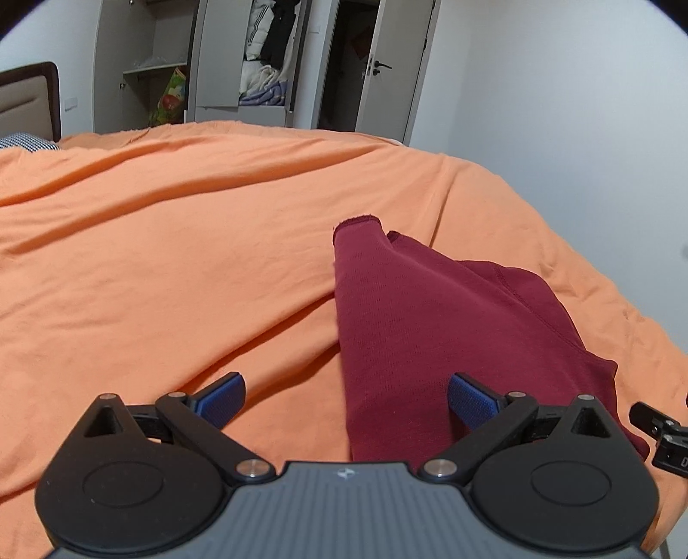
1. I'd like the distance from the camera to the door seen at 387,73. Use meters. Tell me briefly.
Its depth is about 2.0m.
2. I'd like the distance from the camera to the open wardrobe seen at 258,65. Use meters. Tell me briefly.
Its depth is about 2.2m.
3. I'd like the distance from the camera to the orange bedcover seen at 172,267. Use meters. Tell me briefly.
Its depth is about 0.3m.
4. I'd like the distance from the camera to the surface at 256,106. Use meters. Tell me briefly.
Its depth is about 2.4m.
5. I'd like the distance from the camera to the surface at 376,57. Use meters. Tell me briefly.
Its depth is about 1.8m.
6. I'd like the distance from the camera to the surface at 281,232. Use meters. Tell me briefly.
Its depth is about 0.4m.
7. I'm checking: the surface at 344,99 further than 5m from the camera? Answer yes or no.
No.
